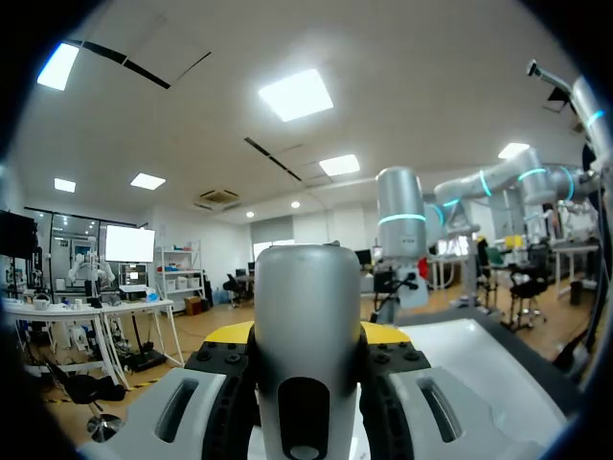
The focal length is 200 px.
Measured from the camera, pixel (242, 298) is 5.10 m away.
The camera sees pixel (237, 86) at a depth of 1.43 m.
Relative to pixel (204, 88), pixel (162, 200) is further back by 2.32 m.
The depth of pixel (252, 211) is 5.15 m.
